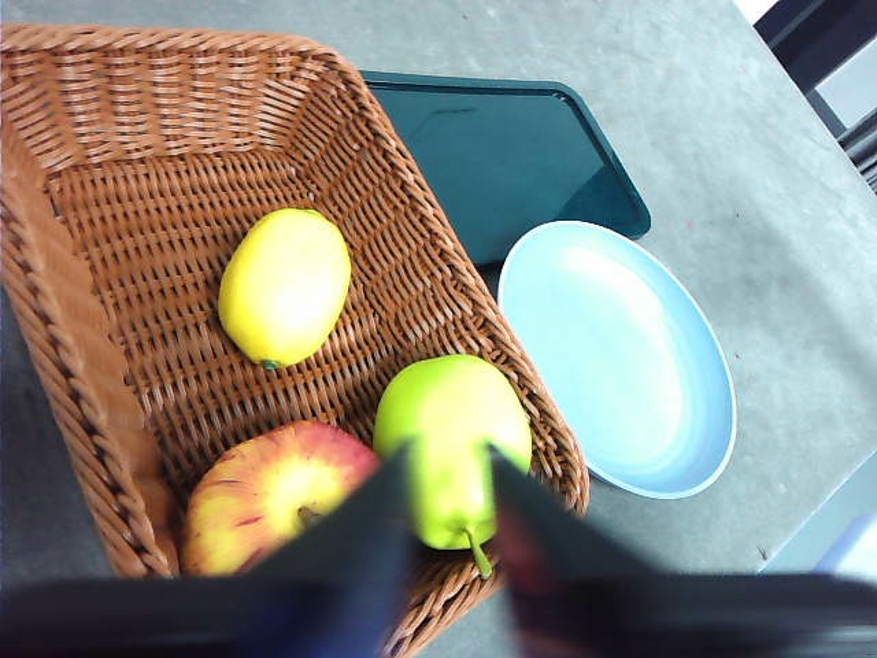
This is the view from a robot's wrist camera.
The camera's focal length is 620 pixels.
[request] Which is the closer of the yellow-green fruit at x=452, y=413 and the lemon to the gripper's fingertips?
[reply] yellow-green fruit
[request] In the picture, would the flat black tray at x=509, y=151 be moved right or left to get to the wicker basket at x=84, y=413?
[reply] left
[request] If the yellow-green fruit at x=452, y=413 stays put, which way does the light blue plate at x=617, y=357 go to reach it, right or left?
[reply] left
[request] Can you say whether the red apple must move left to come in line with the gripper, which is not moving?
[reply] Nope.
